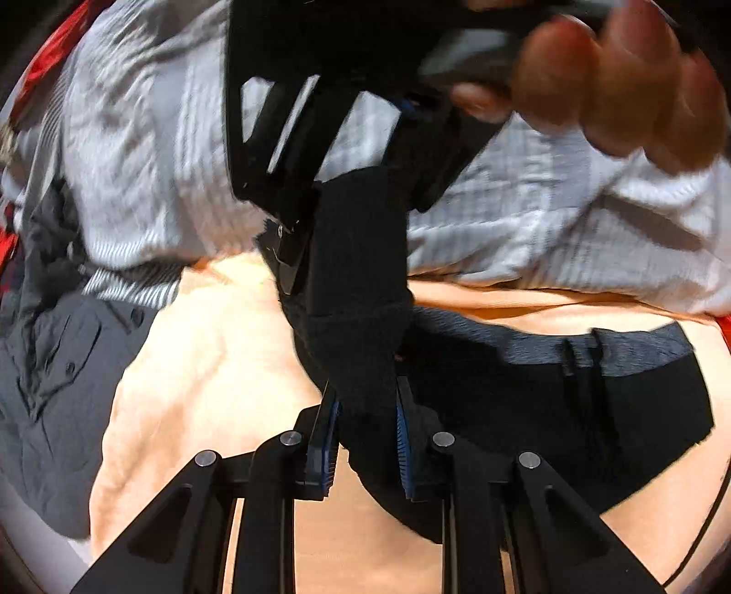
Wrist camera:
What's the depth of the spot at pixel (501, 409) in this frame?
approximately 224 millimeters
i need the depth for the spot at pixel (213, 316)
approximately 277 millimeters
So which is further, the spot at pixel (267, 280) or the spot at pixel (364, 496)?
the spot at pixel (267, 280)
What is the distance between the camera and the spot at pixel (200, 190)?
approximately 212 millimeters
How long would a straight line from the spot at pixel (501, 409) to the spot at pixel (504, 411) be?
approximately 3 millimeters
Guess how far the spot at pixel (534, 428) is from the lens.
approximately 209 millimeters
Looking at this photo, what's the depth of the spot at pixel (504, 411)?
approximately 222 millimeters
